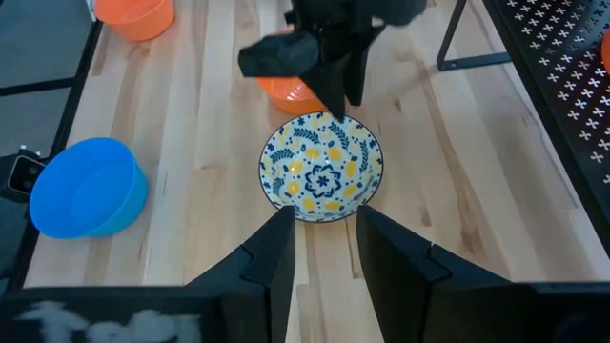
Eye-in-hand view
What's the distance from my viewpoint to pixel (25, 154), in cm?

36.4

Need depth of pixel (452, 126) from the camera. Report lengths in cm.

36.3

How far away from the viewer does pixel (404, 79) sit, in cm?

40.1

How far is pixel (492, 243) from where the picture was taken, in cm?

30.4

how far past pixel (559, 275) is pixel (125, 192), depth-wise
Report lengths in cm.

8.6

